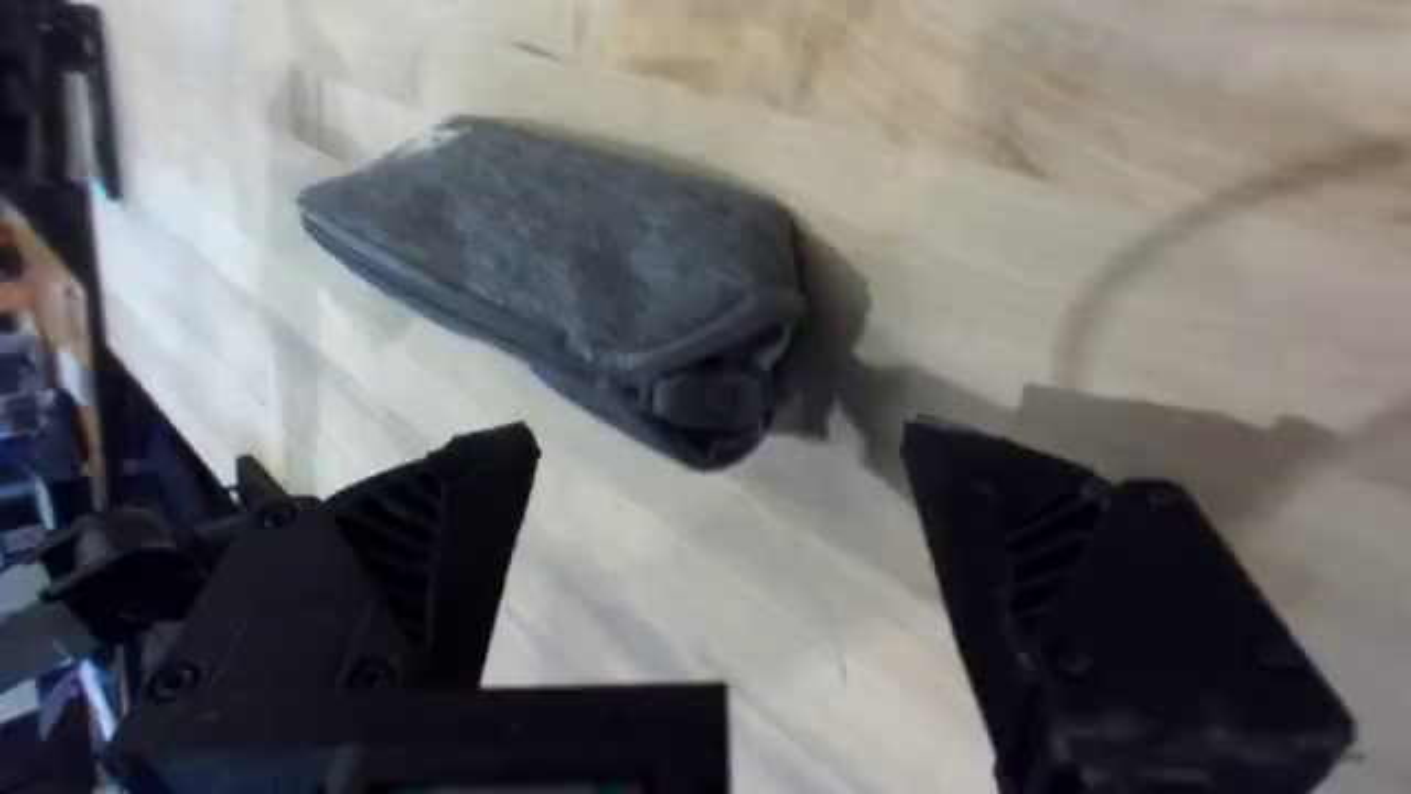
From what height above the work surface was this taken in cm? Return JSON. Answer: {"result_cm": 22.9}
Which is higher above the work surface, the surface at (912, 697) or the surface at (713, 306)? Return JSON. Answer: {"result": "surface at (713, 306)"}
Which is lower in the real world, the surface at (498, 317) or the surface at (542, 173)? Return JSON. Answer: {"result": "surface at (542, 173)"}
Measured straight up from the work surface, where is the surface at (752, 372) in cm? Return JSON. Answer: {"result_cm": 4.2}
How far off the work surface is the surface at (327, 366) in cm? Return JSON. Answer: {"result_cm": 0.0}
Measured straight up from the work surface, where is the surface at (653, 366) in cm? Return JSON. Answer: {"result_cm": 6.6}
